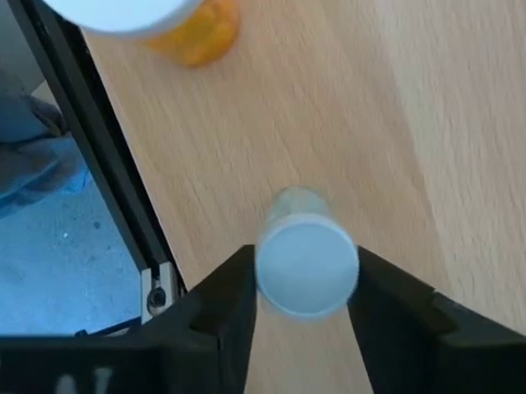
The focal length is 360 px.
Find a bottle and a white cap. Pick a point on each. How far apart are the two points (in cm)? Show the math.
Bottle: at (147, 20), depth ≈ 7.4 cm
White cap: at (306, 247), depth ≈ 8.7 cm
Gap across the image ≈ 6.0 cm
Depth gap = 8.7 - 7.4 = 1.3 cm
Total distance = sqrt(gap across the image^2 + depth gap^2) = sqrt(6.0^2 + 1.3^2) = 6.1 cm
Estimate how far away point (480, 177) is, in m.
0.144
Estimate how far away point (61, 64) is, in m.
0.169
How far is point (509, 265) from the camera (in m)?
0.151
